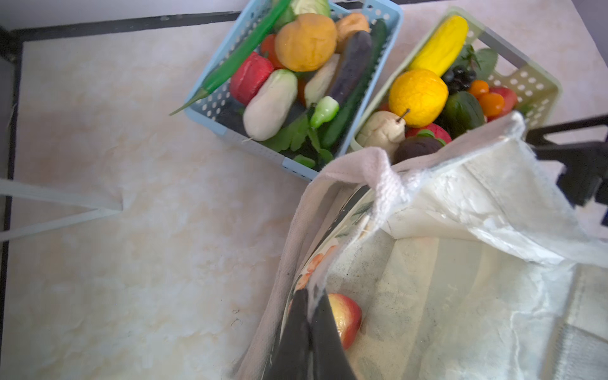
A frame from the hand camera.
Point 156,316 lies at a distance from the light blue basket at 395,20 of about 53 cm.
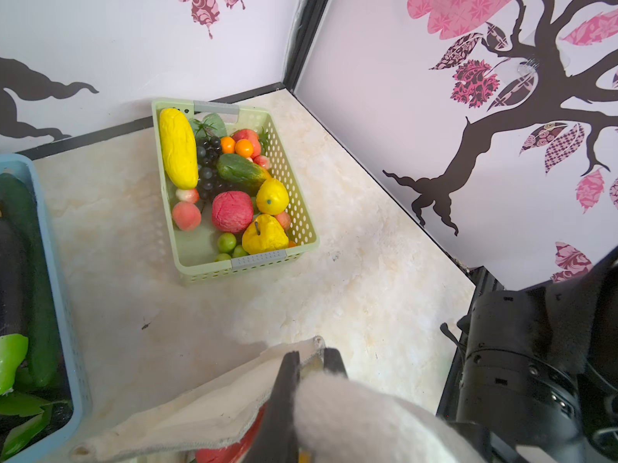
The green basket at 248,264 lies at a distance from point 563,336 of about 30 cm.
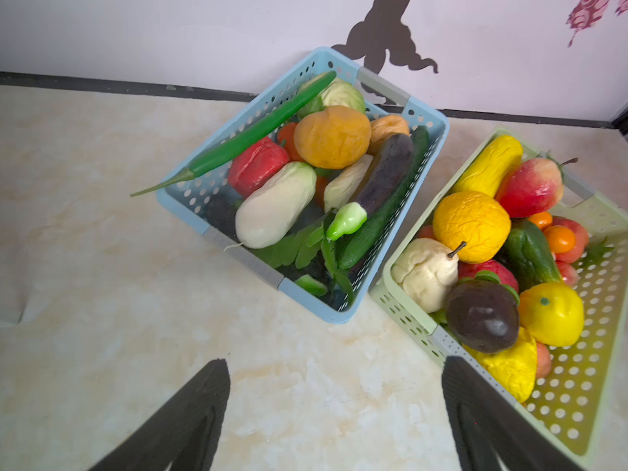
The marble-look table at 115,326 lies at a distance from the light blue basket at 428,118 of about 42 cm.
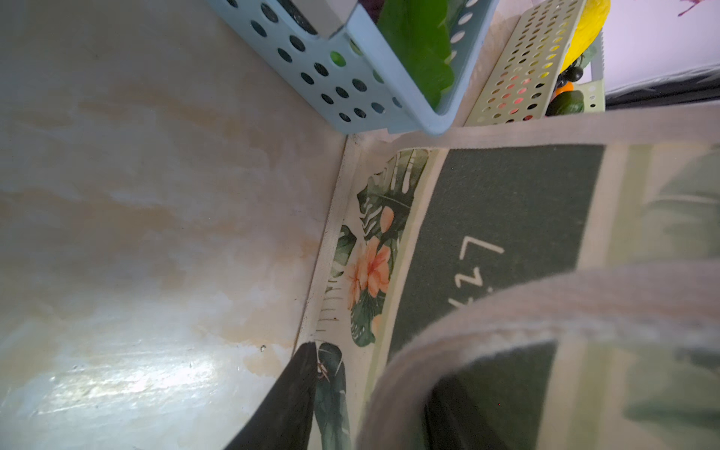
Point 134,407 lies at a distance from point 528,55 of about 42 cm.
